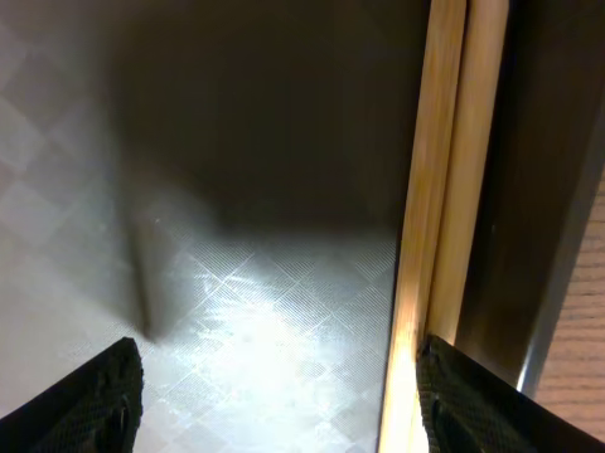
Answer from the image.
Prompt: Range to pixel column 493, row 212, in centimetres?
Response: 9.3 centimetres

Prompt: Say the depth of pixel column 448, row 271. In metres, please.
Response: 0.093 metres

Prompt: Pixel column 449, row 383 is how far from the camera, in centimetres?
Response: 8.1 centimetres

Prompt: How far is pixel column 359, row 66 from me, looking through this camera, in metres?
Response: 0.083 metres

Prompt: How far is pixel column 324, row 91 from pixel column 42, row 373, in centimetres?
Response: 10.4 centimetres

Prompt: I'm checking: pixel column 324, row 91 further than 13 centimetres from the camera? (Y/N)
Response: N

